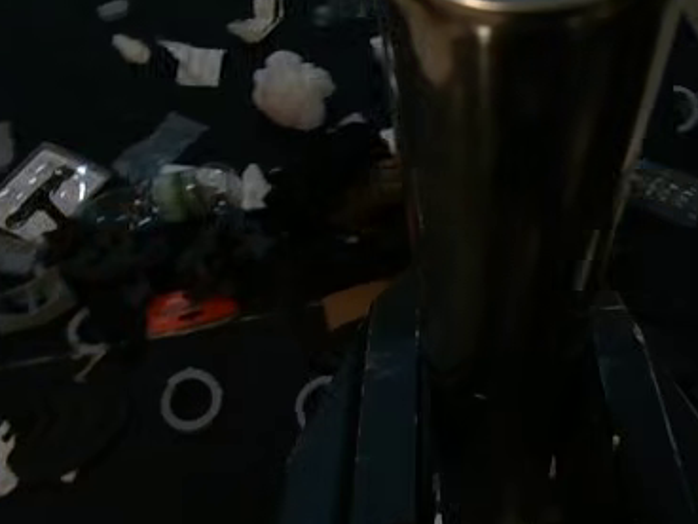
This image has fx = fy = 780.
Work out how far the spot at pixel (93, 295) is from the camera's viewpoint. 873 mm.
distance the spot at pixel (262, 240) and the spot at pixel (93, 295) 191 mm.
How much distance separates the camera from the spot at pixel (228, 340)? 842 mm.
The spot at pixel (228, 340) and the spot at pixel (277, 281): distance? 82 mm.
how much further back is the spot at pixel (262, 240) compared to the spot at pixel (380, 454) 788 mm.
